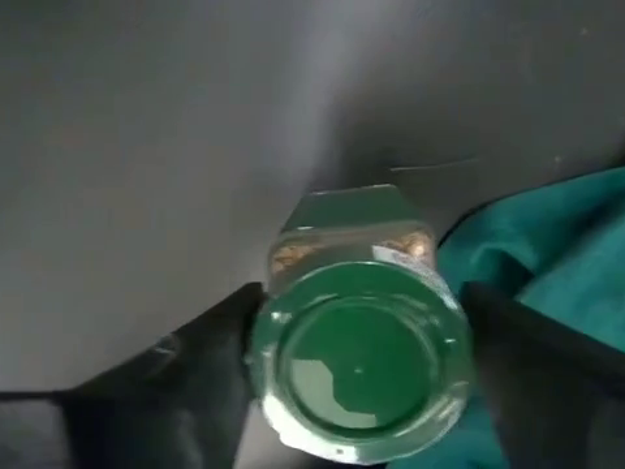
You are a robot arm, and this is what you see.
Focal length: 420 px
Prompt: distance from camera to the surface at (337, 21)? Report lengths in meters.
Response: 0.169

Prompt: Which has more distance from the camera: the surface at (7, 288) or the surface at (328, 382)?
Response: surface at (7, 288)

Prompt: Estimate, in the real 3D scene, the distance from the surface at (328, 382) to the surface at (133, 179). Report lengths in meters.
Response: 0.148

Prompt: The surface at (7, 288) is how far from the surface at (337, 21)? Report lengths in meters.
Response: 0.199

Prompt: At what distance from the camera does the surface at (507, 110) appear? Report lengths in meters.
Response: 0.171

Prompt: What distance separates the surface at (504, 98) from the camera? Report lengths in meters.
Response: 0.170

